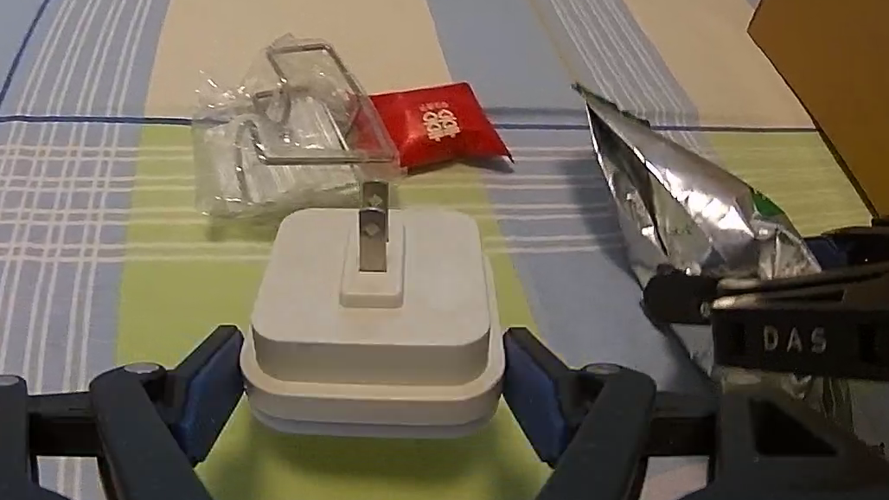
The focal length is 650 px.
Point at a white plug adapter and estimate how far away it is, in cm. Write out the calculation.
Pixel: (373, 321)
Edge pixels: (251, 309), (498, 315)
Span in pixels = √((498 − 251)² + (315 − 309)²) = 247 px
Actual span ≈ 5.1 cm
Distance from the camera = focal length × actual span / span in pixels = 650 × 5.1 / 247 = 13.4 cm
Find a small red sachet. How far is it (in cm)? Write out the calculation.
Pixel: (440, 135)
Edge pixels: (435, 86), (446, 164)
Span in pixels = √((446 − 435)² + (164 − 86)²) = 79 px
Actual span ≈ 3.6 cm
Distance from the camera = focal length × actual span / span in pixels = 650 × 3.6 / 79 = 29.6 cm
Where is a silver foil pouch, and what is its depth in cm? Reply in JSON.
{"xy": [682, 195], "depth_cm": 22.2}
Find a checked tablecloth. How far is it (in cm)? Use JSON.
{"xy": [42, 83], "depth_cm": 27.7}
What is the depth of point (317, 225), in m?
0.16
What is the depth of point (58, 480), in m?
0.16
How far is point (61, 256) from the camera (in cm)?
21.8
